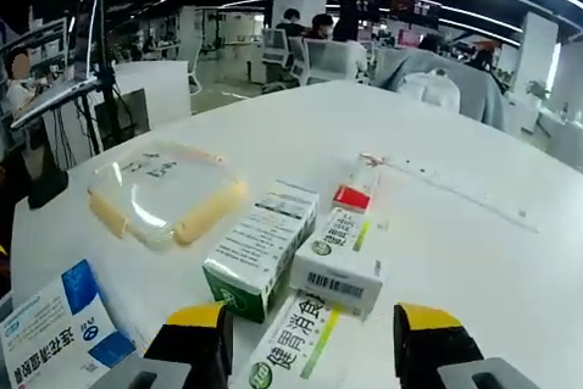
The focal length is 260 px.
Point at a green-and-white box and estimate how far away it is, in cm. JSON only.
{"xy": [338, 266], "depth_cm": 16.4}
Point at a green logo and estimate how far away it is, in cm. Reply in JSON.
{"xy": [259, 379], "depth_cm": 12.4}
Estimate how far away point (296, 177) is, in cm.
36.2
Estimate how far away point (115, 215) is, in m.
0.244
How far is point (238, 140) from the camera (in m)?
0.446
